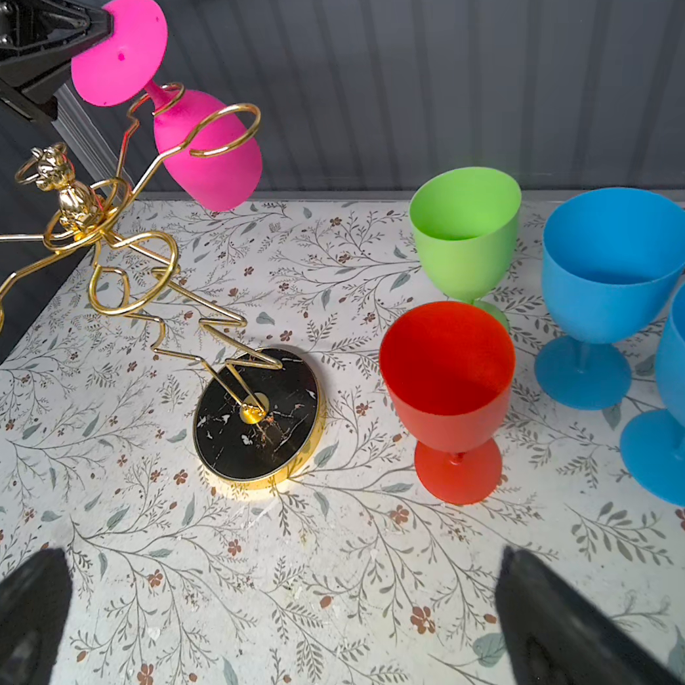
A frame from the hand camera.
Q: Should I advise someone starting from the blue cup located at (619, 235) to search to the left in the image for the red goblet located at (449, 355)?
A: yes
Q: To drag a selection box from the center of the blue cup to the center of the red goblet in top-origin pixel coordinates, would the y displacement be negative or positive?
A: positive
Q: To start with the leftmost of the two items in the image, which should the arm pick up, the blue cup or the red goblet?
A: the red goblet
